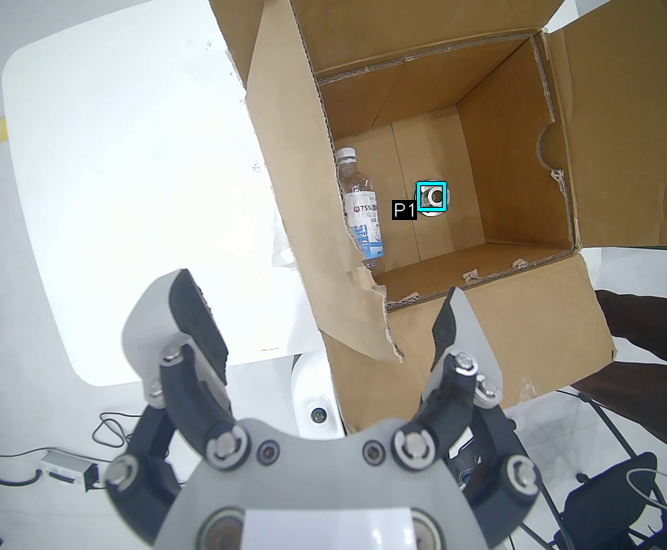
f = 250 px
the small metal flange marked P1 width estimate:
6 centimeters
